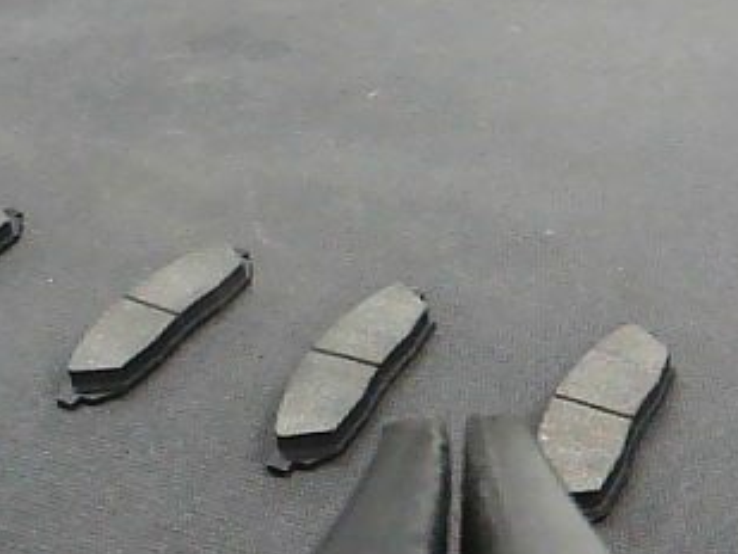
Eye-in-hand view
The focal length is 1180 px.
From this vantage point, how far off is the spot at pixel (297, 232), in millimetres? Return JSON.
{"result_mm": 591}

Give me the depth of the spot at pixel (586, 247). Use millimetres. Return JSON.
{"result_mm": 556}

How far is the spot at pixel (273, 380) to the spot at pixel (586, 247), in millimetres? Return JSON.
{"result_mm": 163}

